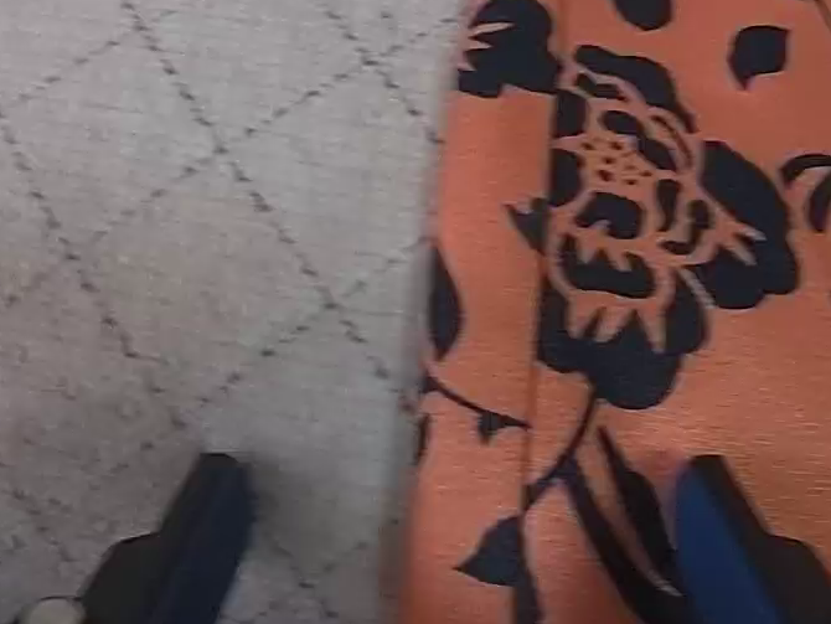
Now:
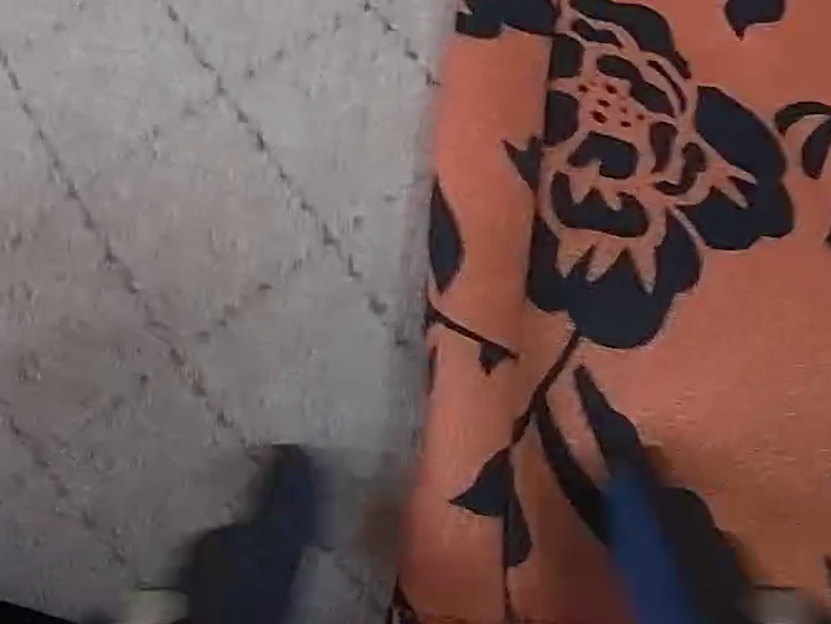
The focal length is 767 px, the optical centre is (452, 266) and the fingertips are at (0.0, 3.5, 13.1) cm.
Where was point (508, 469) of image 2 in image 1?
[517, 537]
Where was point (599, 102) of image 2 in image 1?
[604, 160]
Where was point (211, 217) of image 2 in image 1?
[211, 280]
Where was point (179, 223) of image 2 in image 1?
[178, 286]
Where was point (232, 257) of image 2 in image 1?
[233, 321]
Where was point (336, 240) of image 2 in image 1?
[339, 304]
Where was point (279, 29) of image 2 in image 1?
[279, 85]
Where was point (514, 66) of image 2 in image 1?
[517, 124]
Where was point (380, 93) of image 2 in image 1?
[382, 153]
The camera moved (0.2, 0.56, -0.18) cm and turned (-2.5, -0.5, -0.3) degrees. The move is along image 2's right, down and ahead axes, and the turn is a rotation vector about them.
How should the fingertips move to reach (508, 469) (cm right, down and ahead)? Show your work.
Same point in image 1: (517, 537)
Lens distortion: too large to triangulate
Estimated depth ≈ 12.1 cm
Right of the camera = (x - centre x) × depth / focal length = (508 - 452) × 12.1 / 767 = 0.9 cm
Down from the camera = (y - centre y) × depth / focal length = (469 - 266) × 12.1 / 767 = 3.2 cm
Offset = (right, down, depth) - fingertips = (0.9, 3.2, 12.1) - (0.0, 3.5, 13.1) = (0.9, -0.3, -1.0) cm
Between the fingers? yes
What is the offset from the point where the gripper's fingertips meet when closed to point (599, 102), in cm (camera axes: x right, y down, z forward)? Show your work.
Same point in image 1: (604, 160)
Lens distortion: too large to triangulate
Estimated depth ≈ 14.9 cm
Right of the camera = (x - centre x) × depth / focal length = (599 - 452) × 14.9 / 767 = 2.9 cm
Down from the camera = (y - centre y) × depth / focal length = (102 - 266) × 14.9 / 767 = -3.2 cm
Offset = (right, down, depth) - fingertips = (2.9, -3.2, 14.9) - (0.0, 3.5, 13.1) = (2.9, -6.7, 1.8) cm
Between the fingers? no
